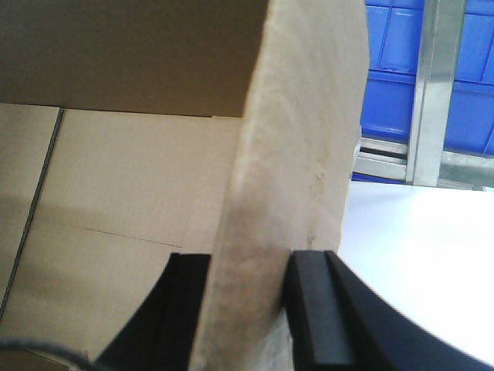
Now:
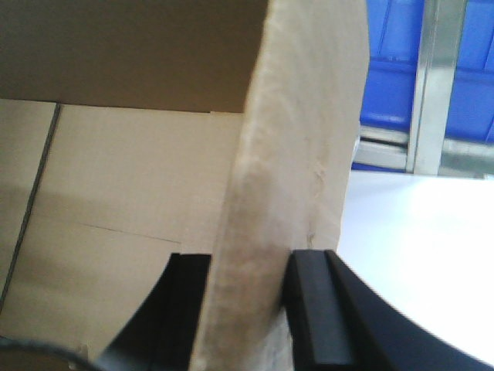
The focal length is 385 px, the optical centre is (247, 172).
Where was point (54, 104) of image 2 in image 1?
[57, 109]
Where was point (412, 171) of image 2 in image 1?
[412, 183]
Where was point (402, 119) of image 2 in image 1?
[402, 130]
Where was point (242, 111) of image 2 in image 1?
[242, 112]
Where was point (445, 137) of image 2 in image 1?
[444, 149]
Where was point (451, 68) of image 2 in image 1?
[450, 79]
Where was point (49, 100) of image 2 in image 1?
[53, 104]
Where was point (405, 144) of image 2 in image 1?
[405, 155]
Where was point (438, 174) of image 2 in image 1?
[437, 185]
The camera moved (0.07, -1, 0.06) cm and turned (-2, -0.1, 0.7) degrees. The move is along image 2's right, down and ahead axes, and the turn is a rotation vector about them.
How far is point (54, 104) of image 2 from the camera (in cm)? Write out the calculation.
Match in image 1: (57, 109)
Lens distortion: small
With the camera's turn undone = (57, 109) rotated by (2, 0.1, -0.7) degrees = (56, 98)
Parallax in y = 98 - 104 = -6 px, too small to triangulate
Estimated depth ≈ 42.3 cm
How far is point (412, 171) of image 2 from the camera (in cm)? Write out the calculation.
Match in image 1: (412, 183)
Lens distortion: small
With the camera's turn undone = (412, 183) rotated by (2, 0.1, -0.7) degrees = (413, 168)
Parallax in y = 168 - 171 = -3 px, too small to triangulate
Estimated depth ≈ 81.0 cm
